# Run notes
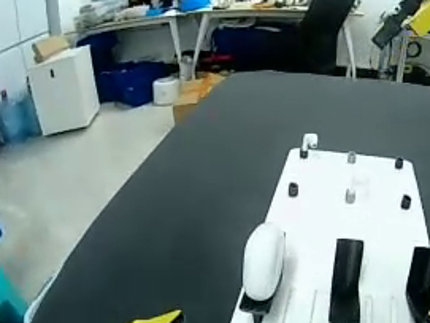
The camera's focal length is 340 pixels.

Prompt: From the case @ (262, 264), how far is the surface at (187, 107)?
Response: About 220 centimeters apart.

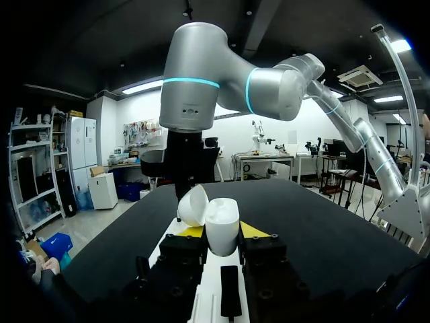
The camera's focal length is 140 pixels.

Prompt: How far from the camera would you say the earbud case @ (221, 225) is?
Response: 9 centimeters from the camera.

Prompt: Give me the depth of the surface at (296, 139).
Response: 260 centimeters, roughly.

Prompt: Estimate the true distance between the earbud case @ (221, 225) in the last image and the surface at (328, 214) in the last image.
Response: Best guess: 38 centimeters.

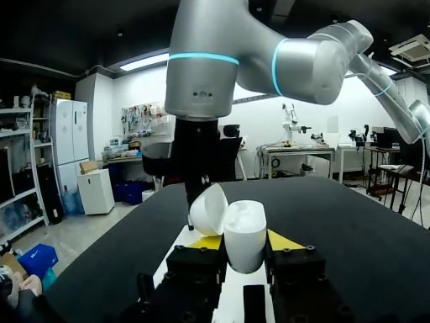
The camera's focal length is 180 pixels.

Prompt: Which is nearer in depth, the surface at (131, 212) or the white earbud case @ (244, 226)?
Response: That's the white earbud case @ (244, 226).

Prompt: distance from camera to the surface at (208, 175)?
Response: It's 26 centimeters away.

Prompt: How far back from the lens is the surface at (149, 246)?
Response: Estimated at 30 centimeters.

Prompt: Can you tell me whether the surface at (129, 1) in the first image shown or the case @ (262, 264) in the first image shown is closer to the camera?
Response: The case @ (262, 264) in the first image shown is closer to the camera.

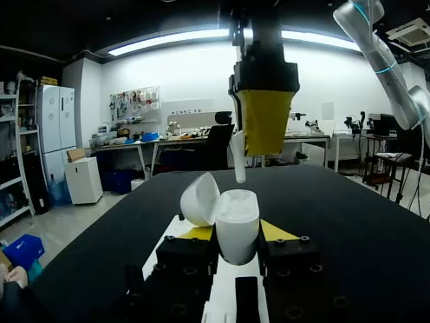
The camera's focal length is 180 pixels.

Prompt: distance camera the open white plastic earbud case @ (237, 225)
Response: I'd say 9 centimeters.

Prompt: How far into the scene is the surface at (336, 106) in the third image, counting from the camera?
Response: 268 centimeters or so.

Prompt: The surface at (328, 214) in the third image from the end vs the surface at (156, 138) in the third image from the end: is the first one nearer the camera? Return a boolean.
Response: True

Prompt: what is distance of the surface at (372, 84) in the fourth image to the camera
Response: 253 centimeters.

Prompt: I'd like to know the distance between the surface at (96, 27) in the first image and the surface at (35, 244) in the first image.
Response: Estimated: 222 centimeters.

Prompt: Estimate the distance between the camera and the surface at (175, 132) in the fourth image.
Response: 307 centimeters or so.

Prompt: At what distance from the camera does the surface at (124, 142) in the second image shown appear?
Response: 296 centimeters or so.

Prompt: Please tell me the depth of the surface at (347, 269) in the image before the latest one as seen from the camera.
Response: I'd estimate 16 centimeters.

